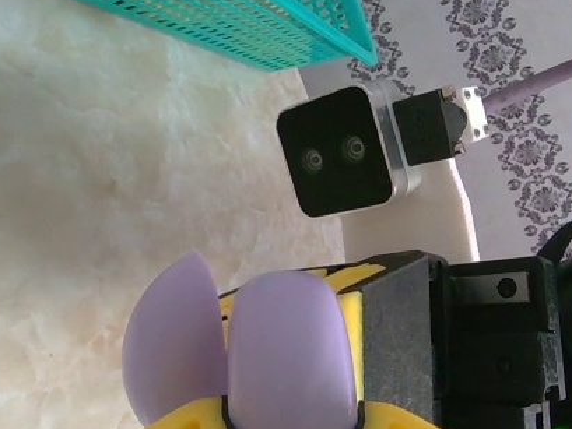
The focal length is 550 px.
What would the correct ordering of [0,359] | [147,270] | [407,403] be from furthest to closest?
[147,270] → [0,359] → [407,403]

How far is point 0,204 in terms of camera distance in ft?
0.81

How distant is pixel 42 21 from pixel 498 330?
0.29m

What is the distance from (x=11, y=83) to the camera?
0.28 m

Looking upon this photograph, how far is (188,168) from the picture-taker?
0.39m

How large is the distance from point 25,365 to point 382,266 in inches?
6.51

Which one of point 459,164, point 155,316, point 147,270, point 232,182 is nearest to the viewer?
point 155,316

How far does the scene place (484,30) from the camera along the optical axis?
2.128 feet

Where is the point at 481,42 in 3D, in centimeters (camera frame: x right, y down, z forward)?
(23.1, -20.3, 65.2)

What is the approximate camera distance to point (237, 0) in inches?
14.38

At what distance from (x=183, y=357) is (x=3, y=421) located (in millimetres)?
147

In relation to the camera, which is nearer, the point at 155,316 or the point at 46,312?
the point at 155,316

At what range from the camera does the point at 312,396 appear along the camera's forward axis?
0.260 feet

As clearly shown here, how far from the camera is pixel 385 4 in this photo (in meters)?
0.69

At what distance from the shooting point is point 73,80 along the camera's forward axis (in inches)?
12.48

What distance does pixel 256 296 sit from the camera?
8.8 centimetres

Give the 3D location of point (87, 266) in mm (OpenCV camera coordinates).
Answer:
(-101, 26, 279)

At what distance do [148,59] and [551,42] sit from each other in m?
0.47

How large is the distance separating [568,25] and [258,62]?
361 millimetres

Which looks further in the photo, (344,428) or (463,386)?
(463,386)

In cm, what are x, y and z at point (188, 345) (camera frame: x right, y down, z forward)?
(-2.0, 2.7, 11.2)

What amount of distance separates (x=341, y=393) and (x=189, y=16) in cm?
35.3

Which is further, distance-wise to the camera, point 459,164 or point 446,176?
point 459,164
